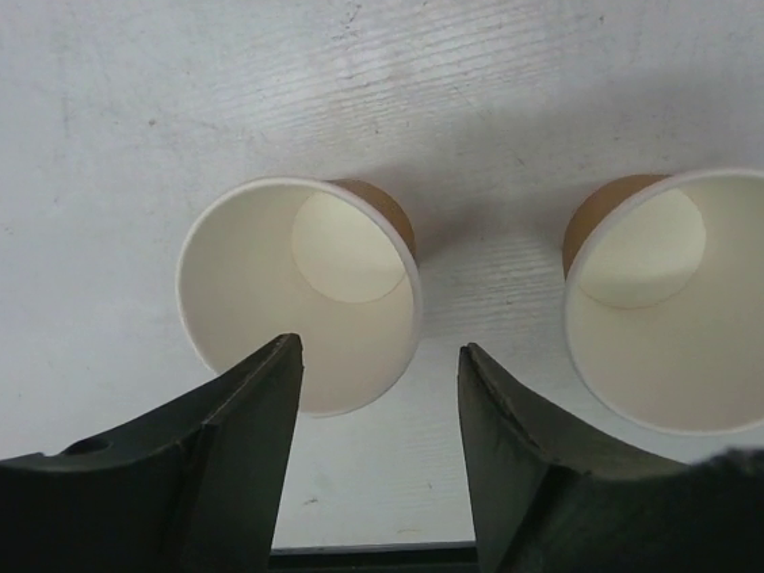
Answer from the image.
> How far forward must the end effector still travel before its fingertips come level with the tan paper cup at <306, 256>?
For the fingertips to be even with the tan paper cup at <306, 256>, the arm must advance 105 millimetres.
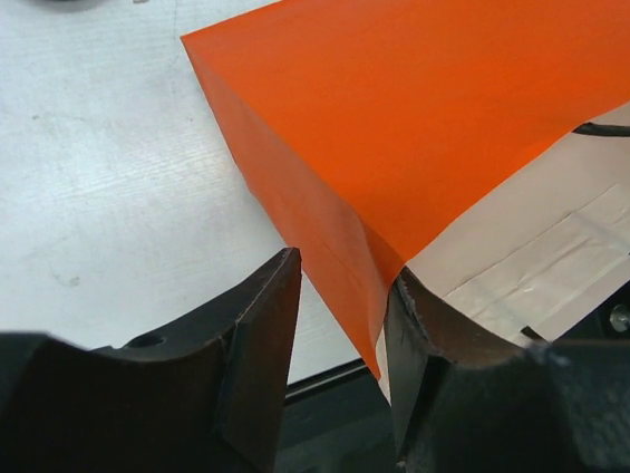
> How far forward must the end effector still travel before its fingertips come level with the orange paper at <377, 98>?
For the fingertips to be even with the orange paper at <377, 98>, the arm must advance 71 millimetres.
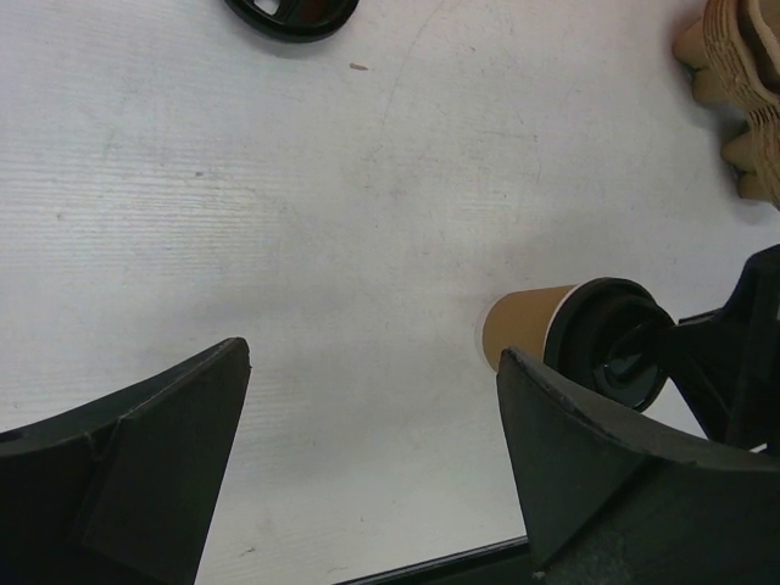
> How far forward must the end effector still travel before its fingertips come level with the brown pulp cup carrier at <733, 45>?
For the fingertips to be even with the brown pulp cup carrier at <733, 45>, the arm must advance 298 millimetres.
